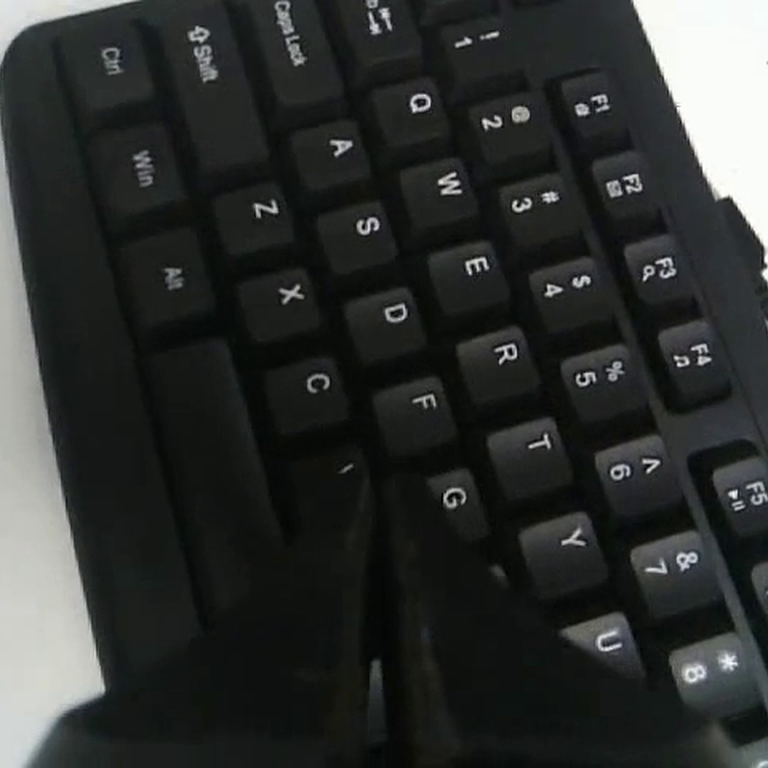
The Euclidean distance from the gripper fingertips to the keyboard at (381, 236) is 70 millimeters.
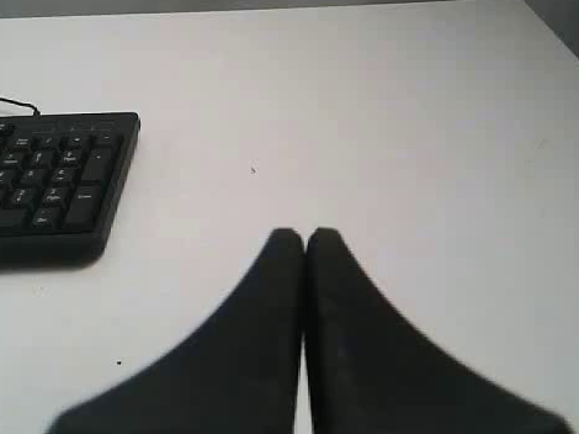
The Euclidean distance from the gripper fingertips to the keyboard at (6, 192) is 321 millimeters.
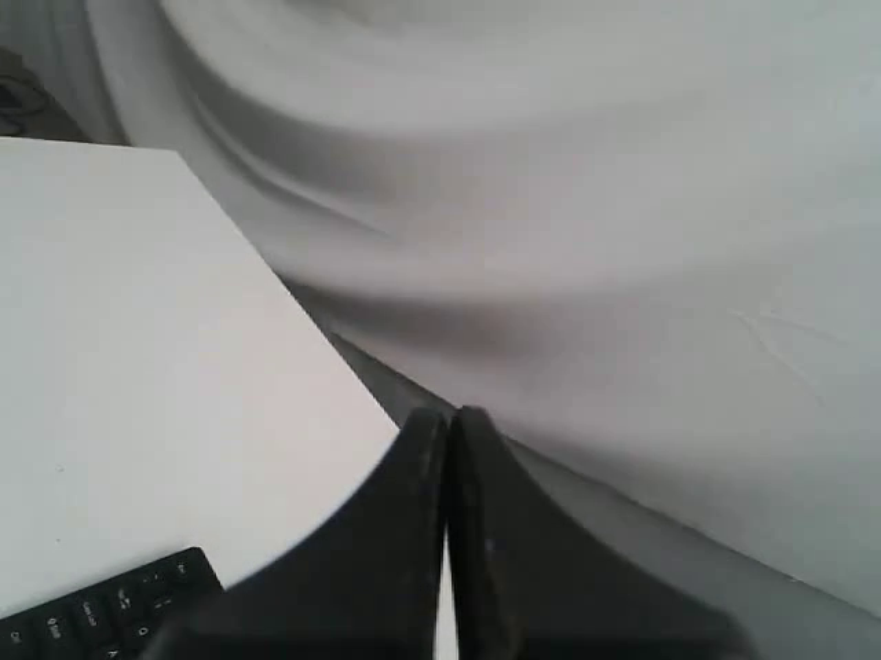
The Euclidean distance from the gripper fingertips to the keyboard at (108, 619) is 375 millimeters.
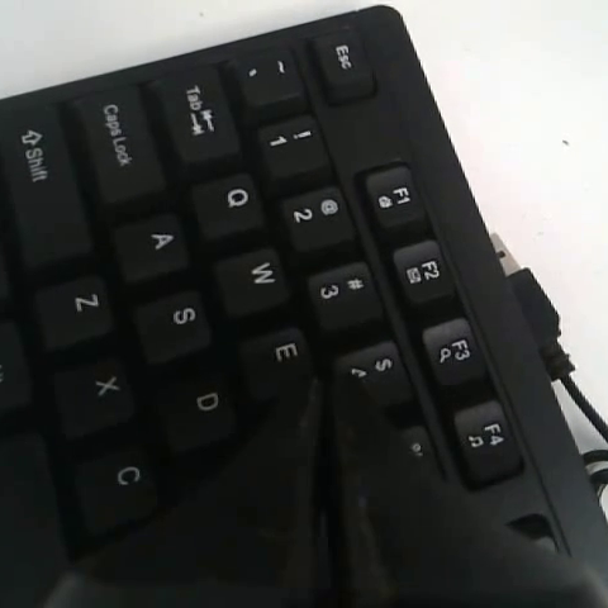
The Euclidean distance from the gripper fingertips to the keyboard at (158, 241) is 60 millimeters.
